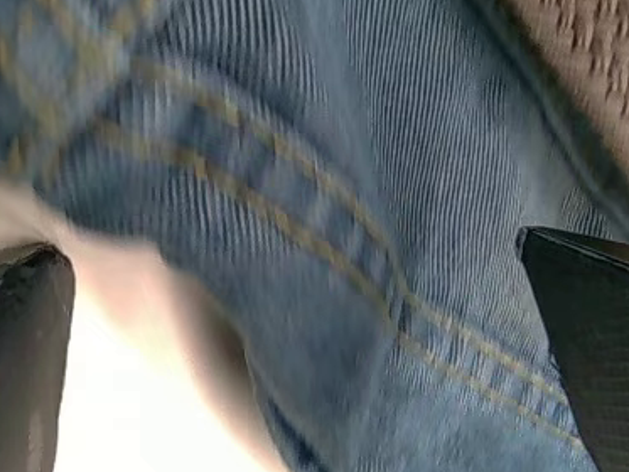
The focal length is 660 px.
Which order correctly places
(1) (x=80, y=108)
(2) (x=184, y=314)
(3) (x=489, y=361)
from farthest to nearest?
(3) (x=489, y=361) → (2) (x=184, y=314) → (1) (x=80, y=108)

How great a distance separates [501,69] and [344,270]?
50mm

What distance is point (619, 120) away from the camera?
133 mm

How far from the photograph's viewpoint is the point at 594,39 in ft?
0.407

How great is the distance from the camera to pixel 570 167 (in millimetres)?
139

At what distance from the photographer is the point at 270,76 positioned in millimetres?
80

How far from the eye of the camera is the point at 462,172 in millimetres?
123

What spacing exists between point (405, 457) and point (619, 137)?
7.6cm

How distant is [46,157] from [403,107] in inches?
2.51

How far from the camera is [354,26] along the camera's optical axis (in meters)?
0.106

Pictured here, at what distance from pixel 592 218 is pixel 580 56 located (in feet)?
0.122

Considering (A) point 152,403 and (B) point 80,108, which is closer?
(B) point 80,108

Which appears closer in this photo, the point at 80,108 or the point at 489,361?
the point at 80,108

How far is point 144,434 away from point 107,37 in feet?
0.234

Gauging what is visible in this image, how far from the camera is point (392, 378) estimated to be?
0.406ft

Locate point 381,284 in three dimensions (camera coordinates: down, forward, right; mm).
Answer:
(8, 115, 11)

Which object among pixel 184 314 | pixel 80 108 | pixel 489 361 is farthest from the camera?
pixel 489 361

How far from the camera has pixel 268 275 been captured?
0.302 feet

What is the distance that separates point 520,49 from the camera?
0.410 ft

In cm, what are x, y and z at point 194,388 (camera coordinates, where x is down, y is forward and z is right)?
(2.6, 11.4, -2.1)

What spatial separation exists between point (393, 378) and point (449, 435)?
23 mm

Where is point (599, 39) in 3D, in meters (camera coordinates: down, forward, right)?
(-0.036, 0.124, 0.052)

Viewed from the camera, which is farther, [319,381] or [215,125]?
[319,381]
